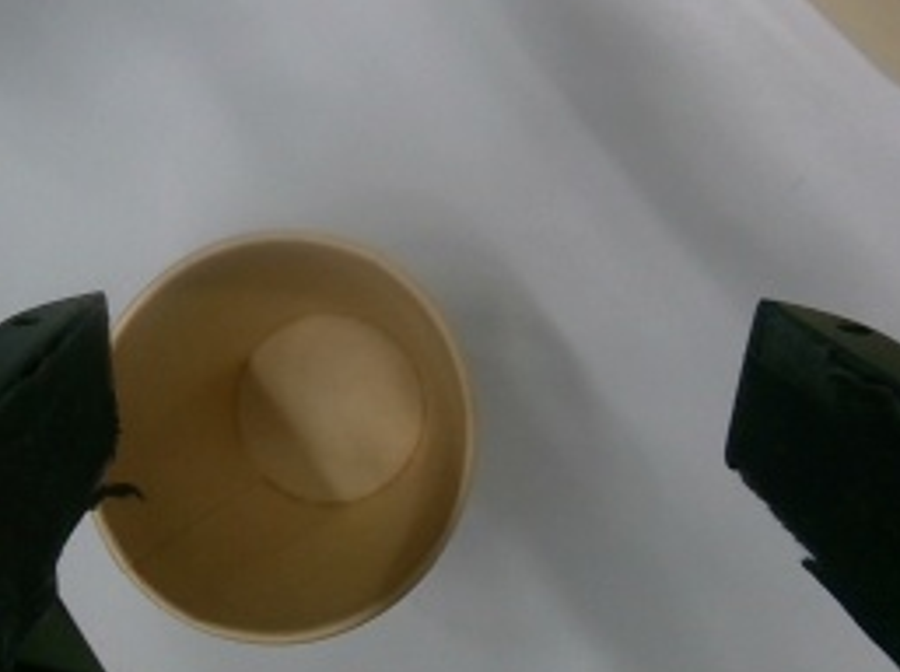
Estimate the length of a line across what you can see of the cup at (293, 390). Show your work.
Actual span ≈ 7.4 cm
Endpoints: (272, 643), (307, 235)
Span in the image = √((307 - 272)² + (643 - 235)²) = 409 px
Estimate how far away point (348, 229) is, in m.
0.223
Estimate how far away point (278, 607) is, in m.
0.145
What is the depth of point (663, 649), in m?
0.204
